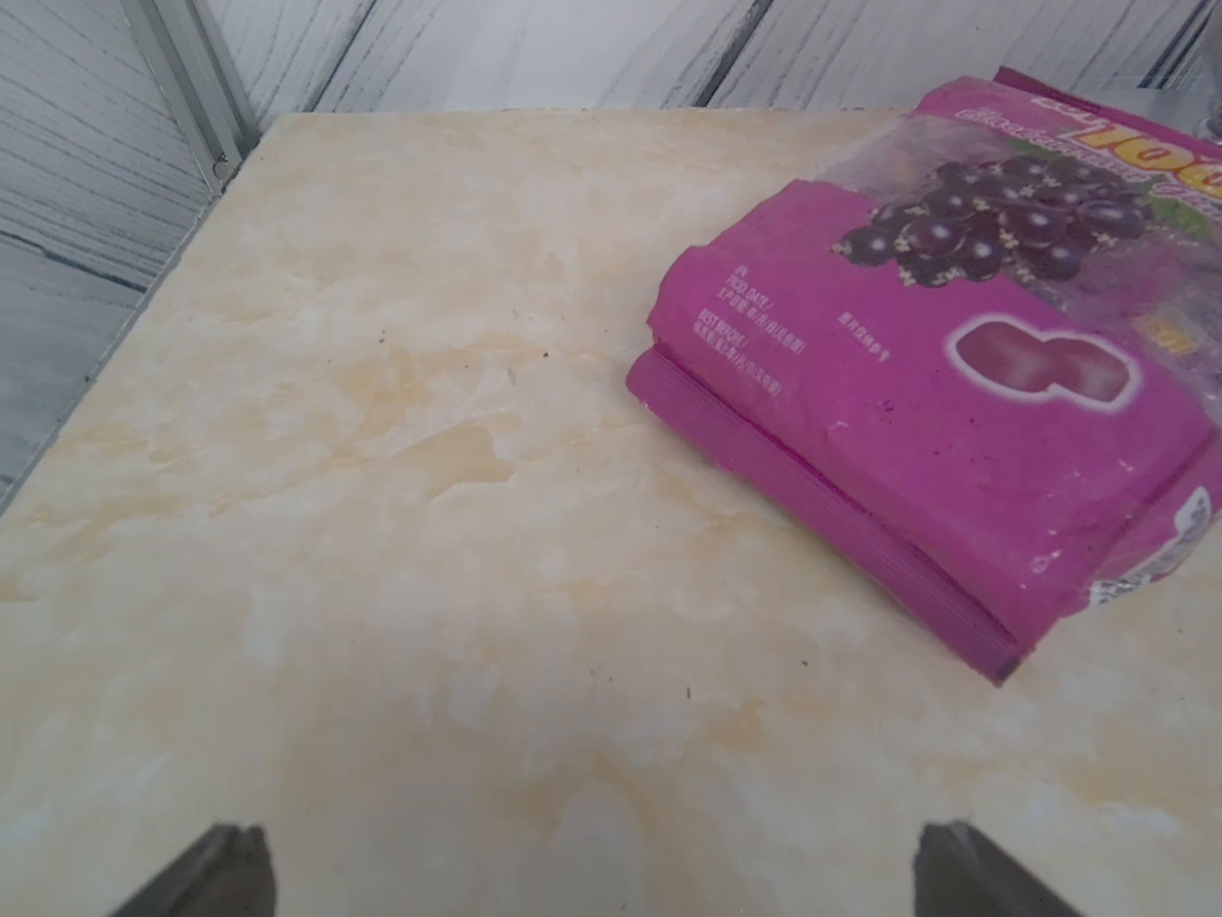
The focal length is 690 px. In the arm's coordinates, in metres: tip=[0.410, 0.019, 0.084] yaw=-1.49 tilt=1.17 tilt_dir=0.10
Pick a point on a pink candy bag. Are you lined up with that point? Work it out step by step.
Pink candy bag: pixel (997, 398)
Spot straight below the gripper: (575, 908)
Offset right in the picture ≈ 0.099 m
Offset up in the picture ≈ 0.083 m
Picture right, in the arm's axes = (cos(yaw), sin(yaw)) = (cos(-1.49), sin(-1.49)) = (0.081, -0.997)
Picture up, in the arm's axes = (-sin(yaw), cos(yaw)) = (0.997, 0.081)
Move = offset right × picture right + offset up × picture up = 0.099 × (0.081, -0.997) + 0.083 × (0.997, 0.081) = (0.091, -0.092) m
New position = tip + move = (0.410, 0.019) + (0.091, -0.092) = (0.501, -0.073) m
Distance to move = √(0.091² + (-0.092)²) = 0.129 m
Lined up (within 0.02 m)? 0.129 ≥ 0.02, so no
